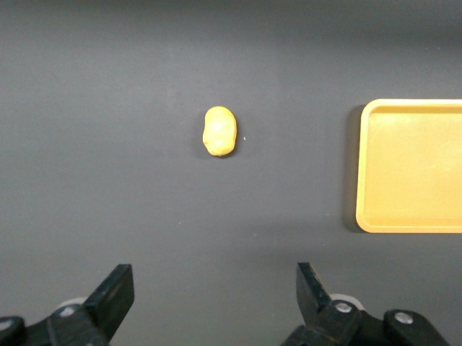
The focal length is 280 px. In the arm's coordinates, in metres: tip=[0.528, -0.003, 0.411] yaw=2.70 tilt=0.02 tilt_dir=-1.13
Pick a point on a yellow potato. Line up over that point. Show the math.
Yellow potato: pixel (220, 129)
Where the gripper would land: (231, 191)
Offset right in the image: about -0.017 m
Offset up in the image: about 0.122 m
Image right, in the arm's axes = (cos(yaw), sin(yaw)) = (cos(2.70), sin(2.70)) = (-0.904, 0.427)
Image up, in the arm's axes = (-sin(yaw), cos(yaw)) = (-0.427, -0.904)
Move = offset right * image right + offset up * image up = -0.017 * (-0.904, 0.427) + 0.122 * (-0.427, -0.904) = (-0.037, -0.118) m
Goal = tip + move = (0.528, -0.003) + (-0.037, -0.118) = (0.491, -0.121) m
Length of the move = sqrt((-0.037)^2 + (-0.118)^2) = 0.124 m
Lined up before the move (within 0.02 m)? 0.124 >= 0.02, so no
